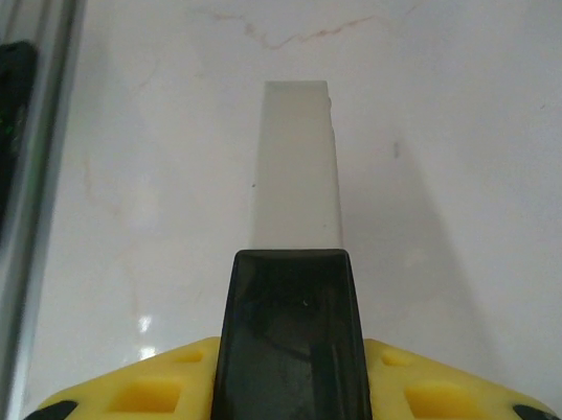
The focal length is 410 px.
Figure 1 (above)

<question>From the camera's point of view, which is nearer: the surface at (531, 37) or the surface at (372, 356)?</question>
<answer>the surface at (372, 356)</answer>
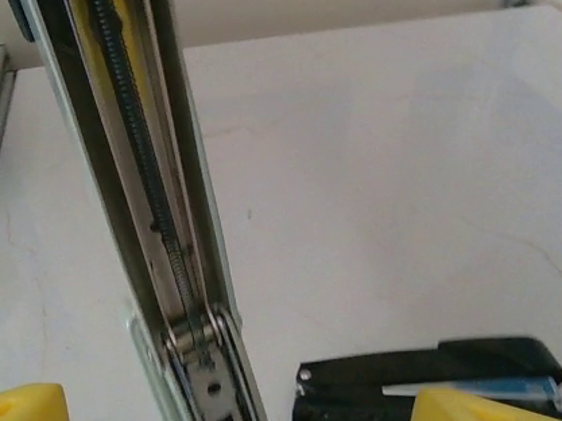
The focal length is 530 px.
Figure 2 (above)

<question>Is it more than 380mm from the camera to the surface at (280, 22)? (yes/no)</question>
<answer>yes</answer>
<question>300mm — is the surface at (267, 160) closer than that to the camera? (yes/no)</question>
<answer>no</answer>
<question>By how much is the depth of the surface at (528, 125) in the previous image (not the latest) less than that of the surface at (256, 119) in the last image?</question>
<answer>291mm</answer>
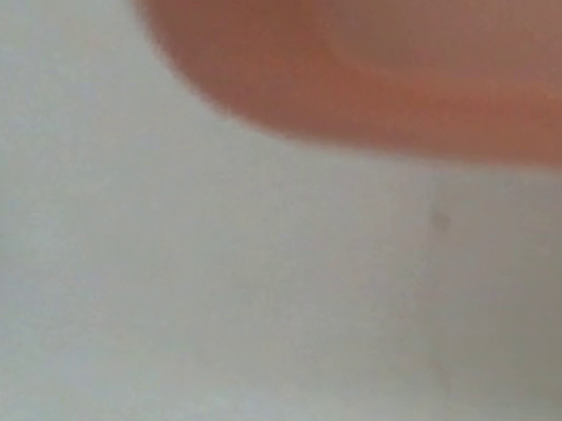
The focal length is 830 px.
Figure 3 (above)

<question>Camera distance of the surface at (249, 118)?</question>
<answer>134mm</answer>
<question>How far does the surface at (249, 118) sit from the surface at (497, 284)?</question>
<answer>47mm</answer>
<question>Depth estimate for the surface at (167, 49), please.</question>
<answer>137mm</answer>
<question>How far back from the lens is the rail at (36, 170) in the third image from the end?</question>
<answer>274mm</answer>
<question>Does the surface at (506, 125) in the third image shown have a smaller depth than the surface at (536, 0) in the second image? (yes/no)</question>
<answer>yes</answer>
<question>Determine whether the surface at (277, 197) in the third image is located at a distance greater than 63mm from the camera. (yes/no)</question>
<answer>yes</answer>
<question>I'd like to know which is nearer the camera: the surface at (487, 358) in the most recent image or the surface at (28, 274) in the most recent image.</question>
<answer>the surface at (487, 358) in the most recent image</answer>
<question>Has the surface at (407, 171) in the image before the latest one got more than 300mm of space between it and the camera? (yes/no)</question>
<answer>yes</answer>
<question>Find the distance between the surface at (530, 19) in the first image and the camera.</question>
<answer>287mm</answer>
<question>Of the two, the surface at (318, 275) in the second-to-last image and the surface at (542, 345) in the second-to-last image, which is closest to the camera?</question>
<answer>the surface at (542, 345) in the second-to-last image</answer>
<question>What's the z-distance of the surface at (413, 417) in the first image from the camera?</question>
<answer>60mm</answer>
